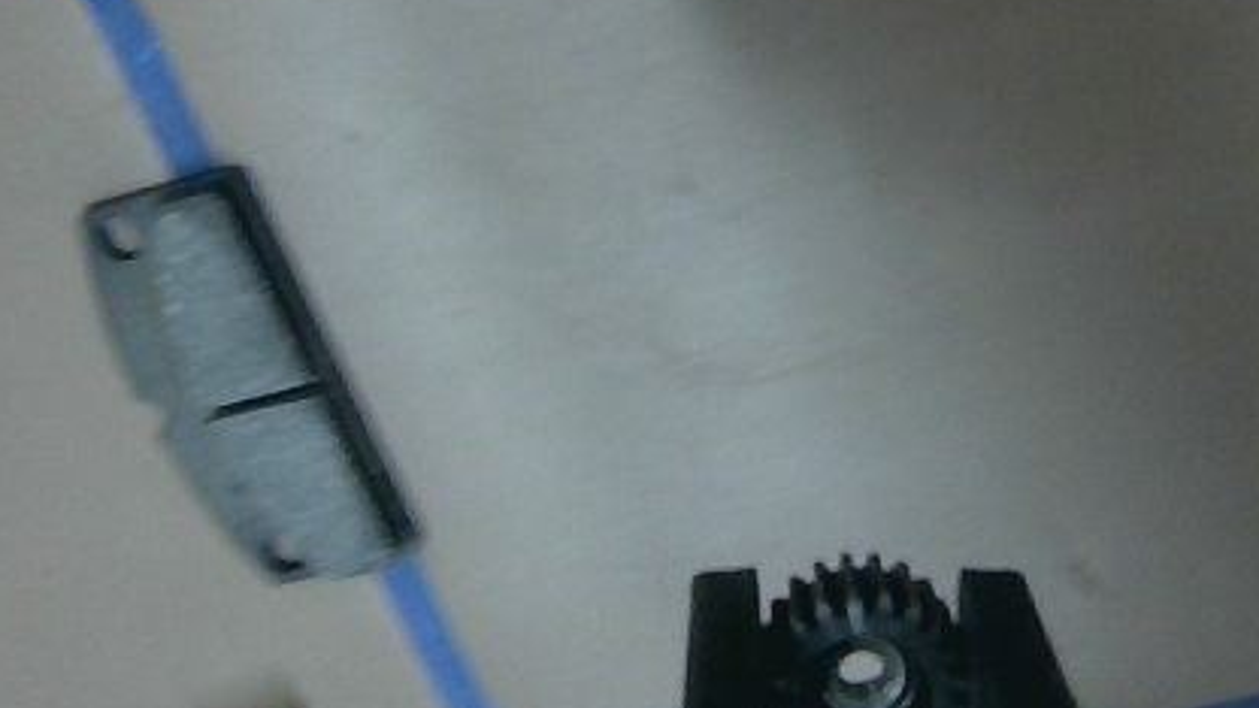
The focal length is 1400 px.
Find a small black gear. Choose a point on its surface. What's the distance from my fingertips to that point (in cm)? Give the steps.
Where the fingertips would meet: at (858, 657), depth: about 16.0 cm
Small black gear: at (857, 633), depth: about 14.3 cm
Ahead = object depth - fingertip depth = 14.3 - 16.0 = -1.7 cm
Right of the fingertips: about -0.1 cm
Down from the fingertips: about -0.9 cm
Distance = sqrt(ahead^2 + right^2 + down^2) = sqrt((-1.7)^2 + (-0.1)^2 + (-0.9)^2) = 1.9 cm
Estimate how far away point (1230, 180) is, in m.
0.27
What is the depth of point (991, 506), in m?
0.29
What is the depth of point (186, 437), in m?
0.28
